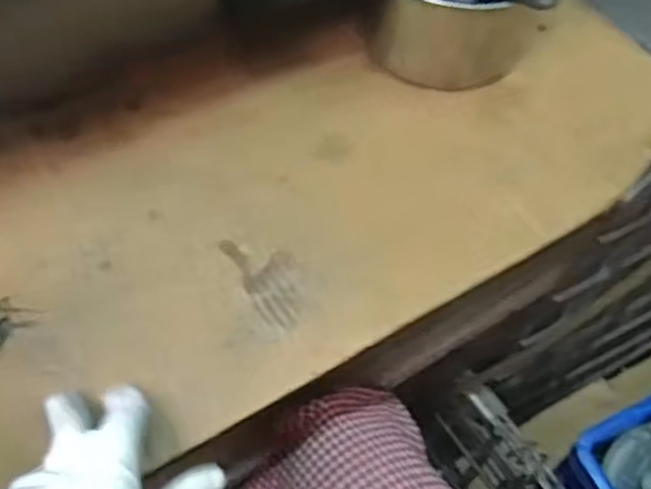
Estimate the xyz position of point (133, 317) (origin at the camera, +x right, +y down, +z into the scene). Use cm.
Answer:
(-11.8, 4.6, 45.9)

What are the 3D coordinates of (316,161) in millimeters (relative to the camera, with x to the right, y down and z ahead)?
(-7, -57, 524)

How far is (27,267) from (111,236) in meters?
0.056

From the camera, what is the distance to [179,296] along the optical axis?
46.8cm

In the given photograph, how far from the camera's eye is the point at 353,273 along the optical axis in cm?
48.3

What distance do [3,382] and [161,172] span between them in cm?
17.4

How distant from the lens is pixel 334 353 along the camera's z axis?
17.90 inches

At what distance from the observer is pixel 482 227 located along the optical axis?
0.498 m

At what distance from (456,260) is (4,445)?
0.293 meters

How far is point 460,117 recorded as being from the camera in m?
0.564

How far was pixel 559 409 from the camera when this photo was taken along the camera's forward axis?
3.519ft

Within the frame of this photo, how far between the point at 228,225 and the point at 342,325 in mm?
102

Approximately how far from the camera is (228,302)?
18.44 inches

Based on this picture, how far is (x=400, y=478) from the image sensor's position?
0.538 m

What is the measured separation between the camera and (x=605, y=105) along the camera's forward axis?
1.873 feet

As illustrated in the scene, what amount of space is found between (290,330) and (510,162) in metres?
0.202

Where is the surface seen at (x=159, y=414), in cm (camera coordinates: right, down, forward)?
(-9.6, 9.9, 42.8)
